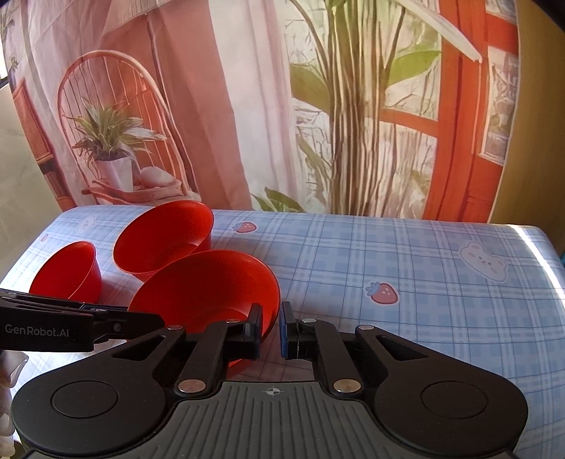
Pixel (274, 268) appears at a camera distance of 25.9 cm.
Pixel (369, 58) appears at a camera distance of 23.4 cm.
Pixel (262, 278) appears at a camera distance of 18.6 cm.
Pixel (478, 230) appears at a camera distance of 26.6 cm.
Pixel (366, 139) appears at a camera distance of 31.3 cm.
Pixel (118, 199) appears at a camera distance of 57.7 cm.
